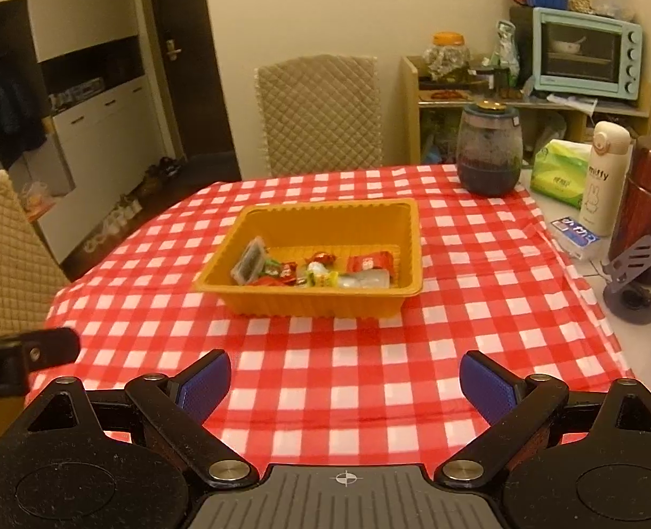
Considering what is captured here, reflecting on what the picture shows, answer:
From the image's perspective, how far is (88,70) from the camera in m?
2.322

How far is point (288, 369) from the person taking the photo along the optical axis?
43.7 centimetres

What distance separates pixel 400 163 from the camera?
1.620m

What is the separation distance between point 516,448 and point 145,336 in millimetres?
535

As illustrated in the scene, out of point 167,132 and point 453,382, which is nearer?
point 453,382

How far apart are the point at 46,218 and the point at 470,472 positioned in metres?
2.511

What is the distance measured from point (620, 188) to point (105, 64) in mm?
3294

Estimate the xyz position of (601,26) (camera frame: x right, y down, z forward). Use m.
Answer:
(0.916, -0.803, 0.919)

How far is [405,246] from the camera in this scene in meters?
0.538

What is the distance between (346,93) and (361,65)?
0.112m

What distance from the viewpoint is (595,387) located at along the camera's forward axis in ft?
1.112

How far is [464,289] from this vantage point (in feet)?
1.646

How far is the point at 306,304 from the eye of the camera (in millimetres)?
479

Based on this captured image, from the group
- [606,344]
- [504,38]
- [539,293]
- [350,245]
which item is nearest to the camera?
[606,344]

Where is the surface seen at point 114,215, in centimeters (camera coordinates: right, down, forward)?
(-145.9, -33.0, 246.8)

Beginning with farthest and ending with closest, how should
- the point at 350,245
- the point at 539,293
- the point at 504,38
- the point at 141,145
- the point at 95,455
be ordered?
the point at 141,145 → the point at 504,38 → the point at 350,245 → the point at 539,293 → the point at 95,455

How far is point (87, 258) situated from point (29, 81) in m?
1.183

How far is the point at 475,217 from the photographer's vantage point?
0.640 meters

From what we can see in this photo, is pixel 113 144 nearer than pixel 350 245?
No

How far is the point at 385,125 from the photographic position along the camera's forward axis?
5.060 feet

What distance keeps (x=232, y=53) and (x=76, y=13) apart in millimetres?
1614

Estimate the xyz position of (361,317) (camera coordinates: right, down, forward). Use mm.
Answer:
(44, 65, 486)

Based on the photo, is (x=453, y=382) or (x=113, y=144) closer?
(x=453, y=382)
